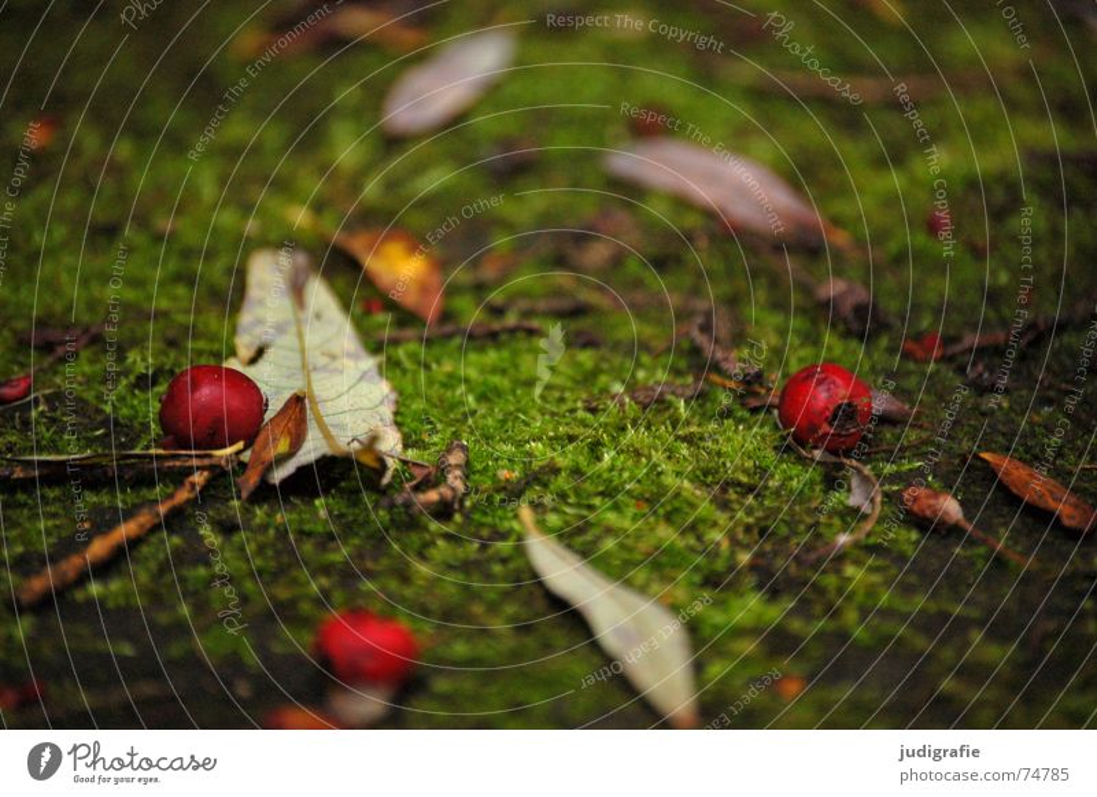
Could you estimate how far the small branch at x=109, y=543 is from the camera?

The small branch at x=109, y=543 sits about 0.127 metres away.

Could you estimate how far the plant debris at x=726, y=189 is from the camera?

The plant debris at x=726, y=189 sits about 0.169 metres away.

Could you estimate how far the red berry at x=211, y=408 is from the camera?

The red berry at x=211, y=408 sits about 0.127 metres away.

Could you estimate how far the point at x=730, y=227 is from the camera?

The point at x=730, y=227 sits about 0.165 metres away.

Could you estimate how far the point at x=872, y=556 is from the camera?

The point at x=872, y=556 sits about 0.130 metres away.

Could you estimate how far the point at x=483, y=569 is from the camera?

The point at x=483, y=569 sits about 0.128 metres away.

